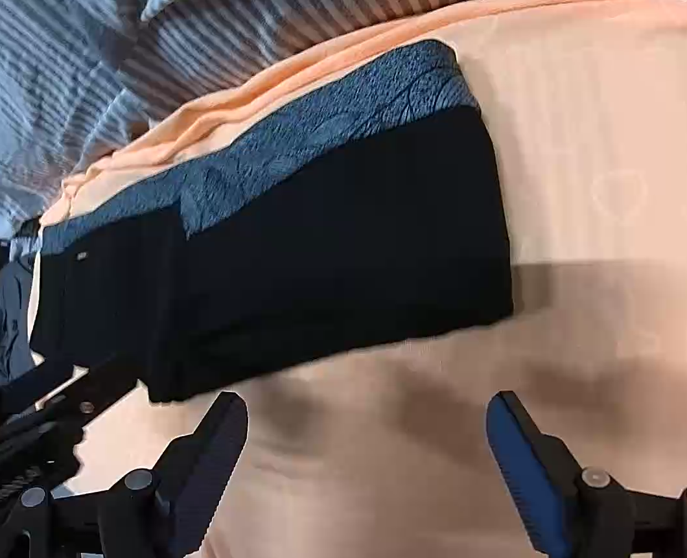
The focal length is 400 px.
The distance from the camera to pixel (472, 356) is 7.7 inches.
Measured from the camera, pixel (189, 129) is 13.4 inches away.
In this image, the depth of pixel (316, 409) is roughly 9.5 inches.
